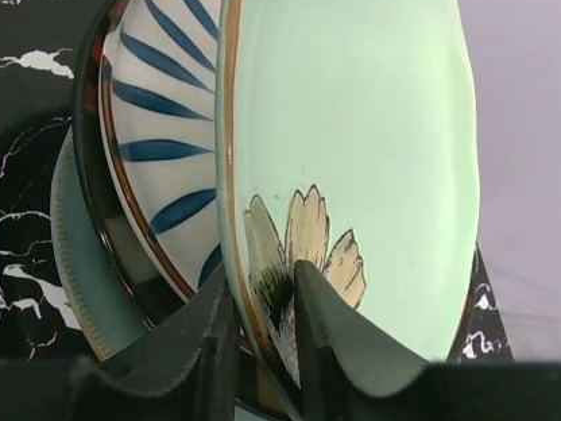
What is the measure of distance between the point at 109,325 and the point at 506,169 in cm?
42.9

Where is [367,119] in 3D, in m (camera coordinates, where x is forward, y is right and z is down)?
(0.191, 0.031, -0.033)

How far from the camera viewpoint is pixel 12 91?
25.8 centimetres

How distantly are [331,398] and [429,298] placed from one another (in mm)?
170

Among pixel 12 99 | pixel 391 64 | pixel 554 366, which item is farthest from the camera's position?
pixel 12 99

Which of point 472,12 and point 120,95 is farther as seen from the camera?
point 472,12

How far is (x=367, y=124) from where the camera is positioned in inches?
7.55

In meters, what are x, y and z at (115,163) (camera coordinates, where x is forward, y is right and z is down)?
(0.167, -0.053, -0.015)

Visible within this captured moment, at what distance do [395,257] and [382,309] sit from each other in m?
0.02

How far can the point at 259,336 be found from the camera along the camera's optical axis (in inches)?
4.70

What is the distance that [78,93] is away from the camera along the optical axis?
0.17m

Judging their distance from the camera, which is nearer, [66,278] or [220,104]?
[220,104]

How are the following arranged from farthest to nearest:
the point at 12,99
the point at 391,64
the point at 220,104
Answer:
the point at 12,99
the point at 391,64
the point at 220,104

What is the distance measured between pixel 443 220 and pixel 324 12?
0.387ft

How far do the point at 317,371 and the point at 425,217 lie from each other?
0.16 metres

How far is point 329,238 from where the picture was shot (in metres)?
0.17

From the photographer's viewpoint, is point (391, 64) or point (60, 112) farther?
point (60, 112)

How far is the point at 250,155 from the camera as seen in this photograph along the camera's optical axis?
0.13 m

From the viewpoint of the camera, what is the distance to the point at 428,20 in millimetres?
217

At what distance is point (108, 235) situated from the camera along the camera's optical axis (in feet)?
0.54

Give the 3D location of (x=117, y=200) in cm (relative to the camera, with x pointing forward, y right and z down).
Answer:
(16.6, -5.1, -0.3)

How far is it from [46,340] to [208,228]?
0.12 metres

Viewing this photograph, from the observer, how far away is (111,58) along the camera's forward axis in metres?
0.18
